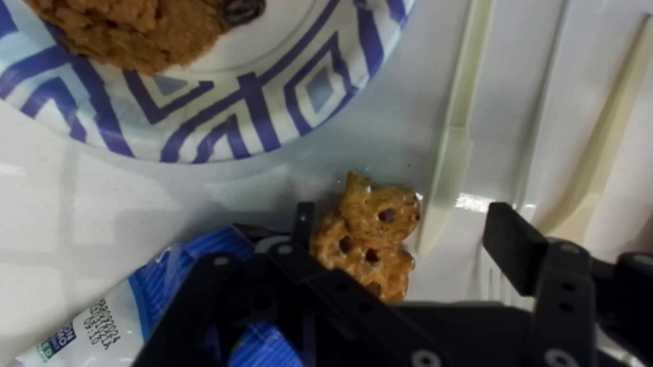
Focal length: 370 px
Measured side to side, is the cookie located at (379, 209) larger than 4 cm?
no
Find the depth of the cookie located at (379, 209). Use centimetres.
16.2 cm
